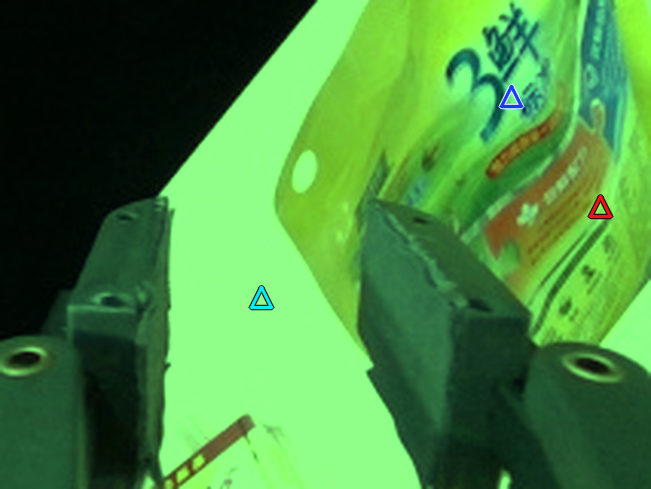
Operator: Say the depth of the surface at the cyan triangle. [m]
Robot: 0.405 m.
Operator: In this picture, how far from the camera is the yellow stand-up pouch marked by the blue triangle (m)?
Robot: 0.179 m.
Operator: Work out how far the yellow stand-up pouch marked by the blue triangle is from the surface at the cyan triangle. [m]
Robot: 0.253 m.
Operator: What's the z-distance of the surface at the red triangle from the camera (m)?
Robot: 0.215 m.
